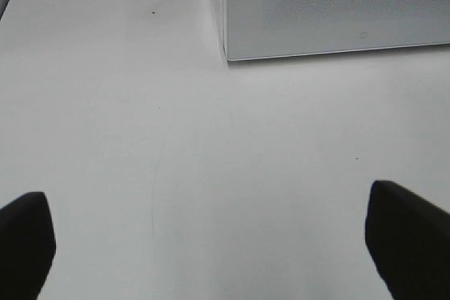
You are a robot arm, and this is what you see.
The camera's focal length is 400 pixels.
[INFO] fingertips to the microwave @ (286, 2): 394 millimetres.
